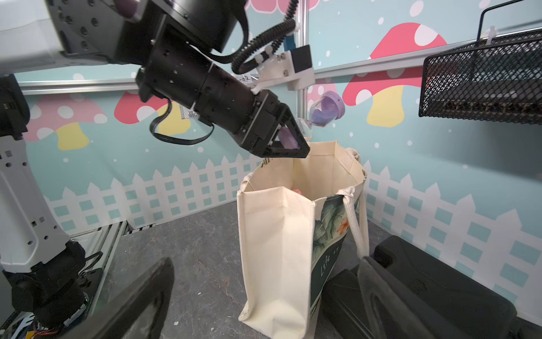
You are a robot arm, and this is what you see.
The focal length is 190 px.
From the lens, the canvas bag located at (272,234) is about 283 millimetres away.
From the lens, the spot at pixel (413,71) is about 457 millimetres away.
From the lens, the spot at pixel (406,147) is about 500 millimetres away.
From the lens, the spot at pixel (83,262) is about 372 millimetres away.
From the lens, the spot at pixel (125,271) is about 467 millimetres away.
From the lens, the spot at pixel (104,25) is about 159 millimetres away.
